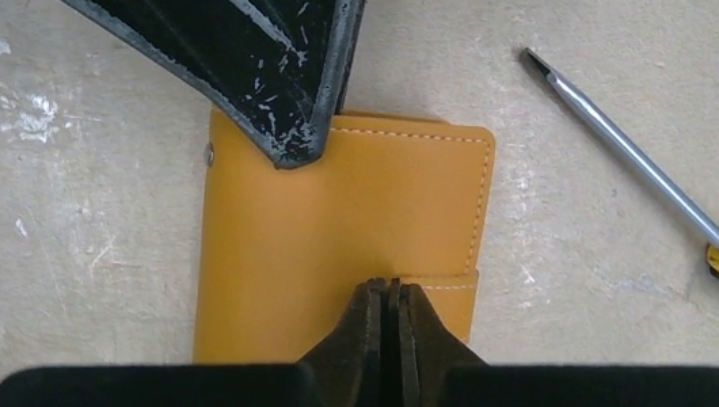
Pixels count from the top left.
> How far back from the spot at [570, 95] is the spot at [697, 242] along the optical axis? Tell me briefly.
Just about 2.7 cm.
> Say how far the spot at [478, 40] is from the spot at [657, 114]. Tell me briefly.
Around 6.8 cm.
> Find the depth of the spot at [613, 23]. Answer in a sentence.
That's 18.0 cm.
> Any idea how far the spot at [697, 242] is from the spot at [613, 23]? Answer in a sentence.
My estimate is 8.5 cm.
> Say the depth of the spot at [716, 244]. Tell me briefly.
About 19.2 cm from the camera.
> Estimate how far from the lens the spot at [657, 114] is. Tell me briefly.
Roughly 18.9 cm.
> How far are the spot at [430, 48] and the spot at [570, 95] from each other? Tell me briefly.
Around 4.6 cm.
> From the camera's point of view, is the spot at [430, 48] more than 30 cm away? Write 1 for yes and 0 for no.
0
